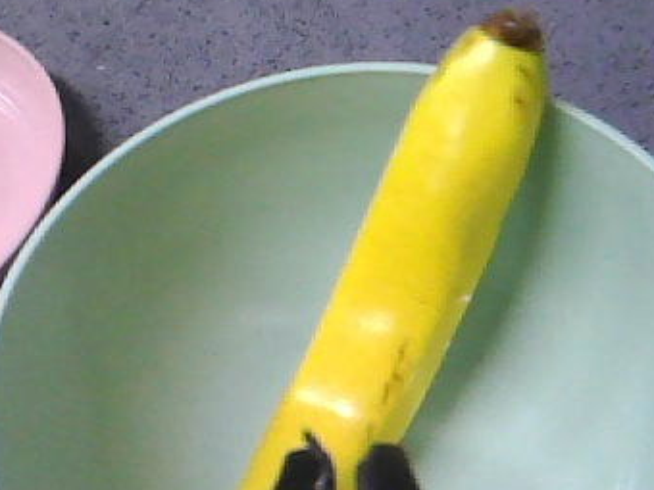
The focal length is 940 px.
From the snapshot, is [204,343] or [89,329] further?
[204,343]

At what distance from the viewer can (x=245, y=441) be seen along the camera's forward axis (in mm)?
311

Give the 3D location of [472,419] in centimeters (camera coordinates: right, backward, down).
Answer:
(4.8, -31.0, 5.8)

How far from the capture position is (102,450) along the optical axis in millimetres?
276

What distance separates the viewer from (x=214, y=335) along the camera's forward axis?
12.61 inches

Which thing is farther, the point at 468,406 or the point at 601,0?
the point at 601,0

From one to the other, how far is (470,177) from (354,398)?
0.07 m

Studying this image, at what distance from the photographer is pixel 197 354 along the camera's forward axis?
0.32 meters

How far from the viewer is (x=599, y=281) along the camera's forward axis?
287 millimetres

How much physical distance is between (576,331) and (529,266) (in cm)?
2.6

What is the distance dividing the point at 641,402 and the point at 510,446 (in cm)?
4.9

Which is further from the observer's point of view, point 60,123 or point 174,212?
point 60,123

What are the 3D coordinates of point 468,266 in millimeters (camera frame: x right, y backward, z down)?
(41, -274, 6)

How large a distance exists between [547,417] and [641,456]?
1.68 inches

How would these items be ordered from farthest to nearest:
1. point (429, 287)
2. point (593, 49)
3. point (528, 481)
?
1. point (593, 49)
2. point (528, 481)
3. point (429, 287)

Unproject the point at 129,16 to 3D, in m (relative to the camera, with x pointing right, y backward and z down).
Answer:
(-0.097, -0.469, -0.113)

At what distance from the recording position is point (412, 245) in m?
0.27

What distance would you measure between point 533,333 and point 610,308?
0.03 meters

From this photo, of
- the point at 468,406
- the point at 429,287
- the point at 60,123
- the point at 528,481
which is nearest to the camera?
the point at 429,287

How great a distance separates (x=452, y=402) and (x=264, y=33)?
221mm

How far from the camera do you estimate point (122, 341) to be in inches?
11.64

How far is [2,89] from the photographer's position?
0.42 metres

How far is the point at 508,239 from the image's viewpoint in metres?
0.31
